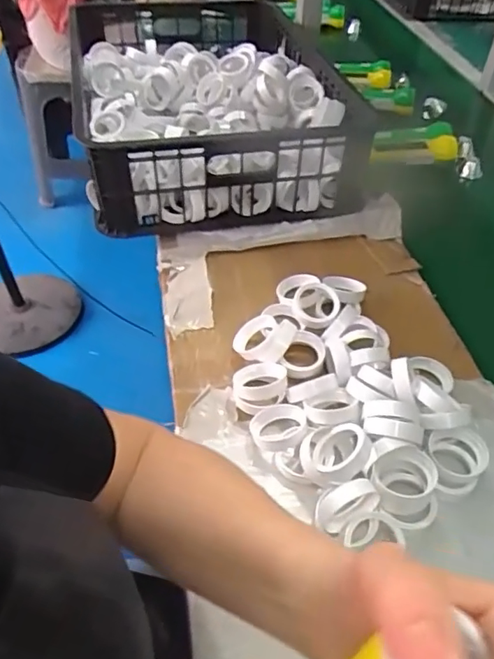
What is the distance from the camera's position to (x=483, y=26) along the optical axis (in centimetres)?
152.3

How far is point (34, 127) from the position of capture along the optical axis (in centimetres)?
213.0

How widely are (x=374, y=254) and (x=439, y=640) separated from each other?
62.3 cm

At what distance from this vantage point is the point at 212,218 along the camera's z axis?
744 mm

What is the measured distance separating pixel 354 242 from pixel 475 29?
1.22 m

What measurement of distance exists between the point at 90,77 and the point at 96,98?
5.7 centimetres

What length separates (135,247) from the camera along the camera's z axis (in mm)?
2067

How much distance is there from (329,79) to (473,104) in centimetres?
48.4

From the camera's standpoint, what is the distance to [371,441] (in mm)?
440

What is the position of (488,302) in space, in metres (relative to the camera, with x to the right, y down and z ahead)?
(0.398, -0.043, 0.831)

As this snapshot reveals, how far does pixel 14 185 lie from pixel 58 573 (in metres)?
2.27

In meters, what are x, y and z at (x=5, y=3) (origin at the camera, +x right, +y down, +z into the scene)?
(-0.998, -1.344, 2.235)

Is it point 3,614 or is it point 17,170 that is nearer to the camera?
point 3,614

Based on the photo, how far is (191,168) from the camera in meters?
0.72

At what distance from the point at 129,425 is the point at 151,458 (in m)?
0.04

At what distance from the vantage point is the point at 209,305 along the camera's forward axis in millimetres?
620

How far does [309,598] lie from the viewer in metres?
0.23

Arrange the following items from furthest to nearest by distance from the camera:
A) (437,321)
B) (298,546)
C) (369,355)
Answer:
(437,321) → (369,355) → (298,546)

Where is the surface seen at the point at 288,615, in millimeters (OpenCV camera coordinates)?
(21, 140, 243)

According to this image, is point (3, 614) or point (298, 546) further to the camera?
point (298, 546)

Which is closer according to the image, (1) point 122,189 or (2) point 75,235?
(1) point 122,189

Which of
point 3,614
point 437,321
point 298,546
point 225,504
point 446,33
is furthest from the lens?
point 446,33

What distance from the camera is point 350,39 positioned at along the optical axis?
1.50m
